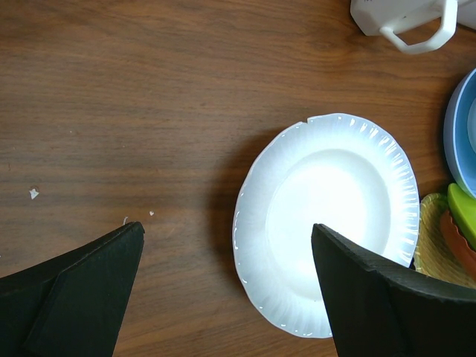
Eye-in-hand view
1. Suppose a check flags an error unless the white mug sits right of the gripper from the camera's view. Would the check pass?
Yes.
2. When the white mug is dragged toward the photo's centre, which side of it trails, left or right?
Right.
